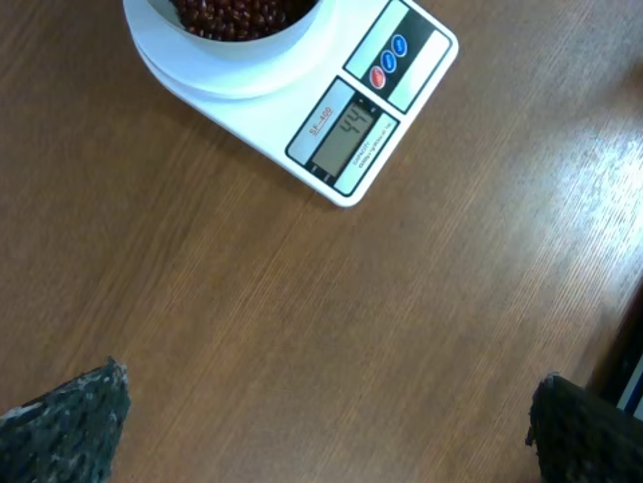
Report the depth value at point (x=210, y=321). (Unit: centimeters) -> ~31.4 centimeters
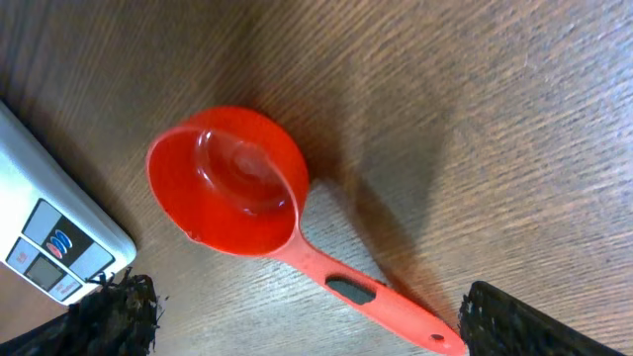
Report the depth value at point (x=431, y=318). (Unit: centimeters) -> ~13.7 centimeters
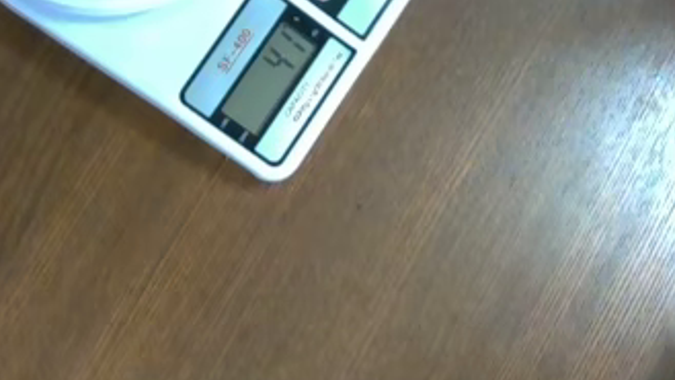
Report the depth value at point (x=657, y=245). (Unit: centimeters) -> ~35.0 centimeters
